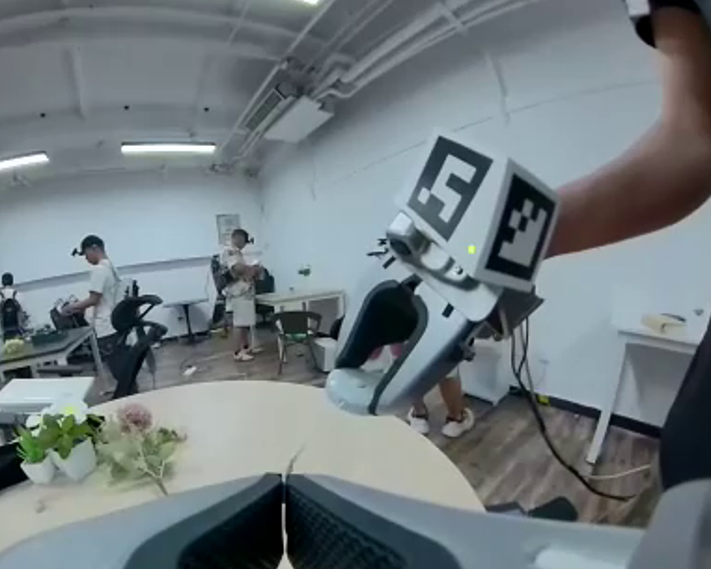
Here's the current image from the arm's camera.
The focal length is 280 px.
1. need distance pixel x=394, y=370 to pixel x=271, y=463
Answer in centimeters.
Somewhere around 33.9 centimeters.
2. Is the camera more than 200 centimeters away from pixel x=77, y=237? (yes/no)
yes
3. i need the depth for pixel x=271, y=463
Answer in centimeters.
39.0 centimeters.
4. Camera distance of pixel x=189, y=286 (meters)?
4.345 meters or so.
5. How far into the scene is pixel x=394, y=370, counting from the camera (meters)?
That's 0.202 meters.
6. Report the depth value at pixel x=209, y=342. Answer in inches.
That's 160.7 inches.
